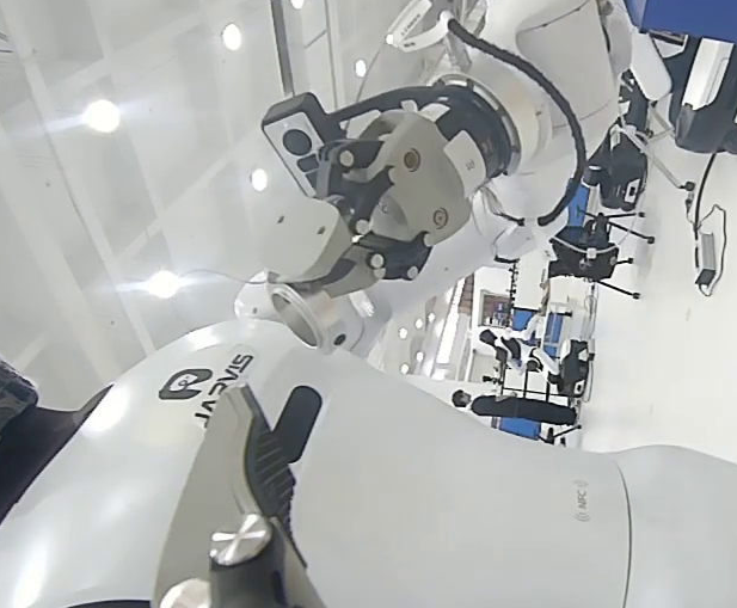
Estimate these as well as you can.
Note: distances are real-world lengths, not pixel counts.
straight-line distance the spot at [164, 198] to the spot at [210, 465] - 4.77 m
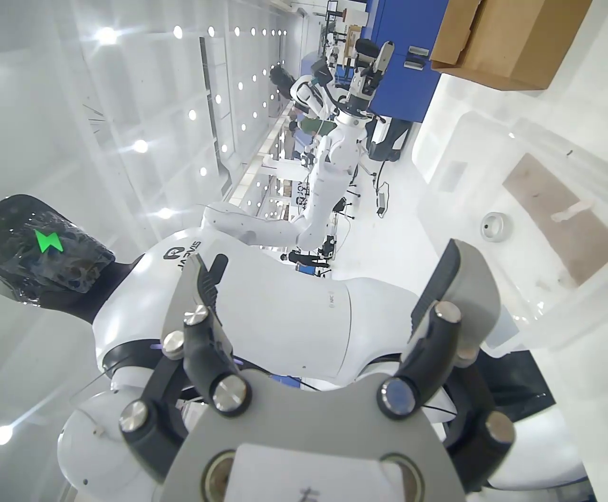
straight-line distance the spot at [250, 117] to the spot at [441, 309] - 6.91 m
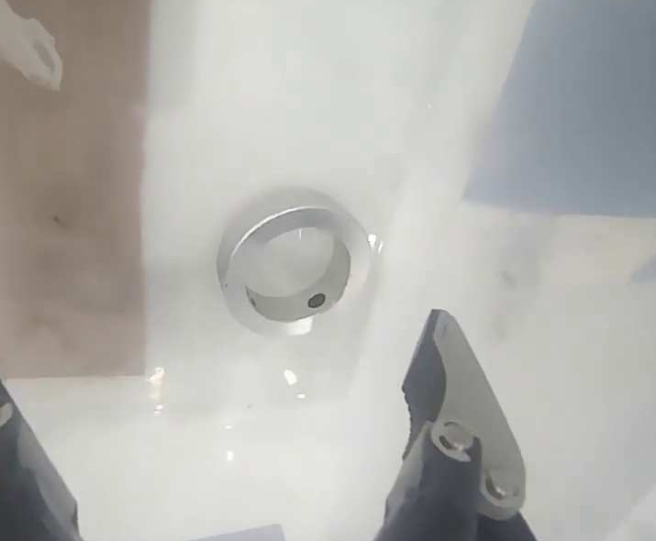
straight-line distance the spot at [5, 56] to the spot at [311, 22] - 0.08 m
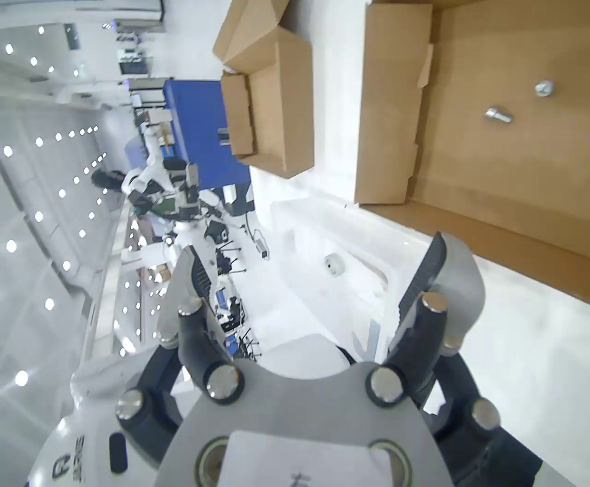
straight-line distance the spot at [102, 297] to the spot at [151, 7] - 5.53 m
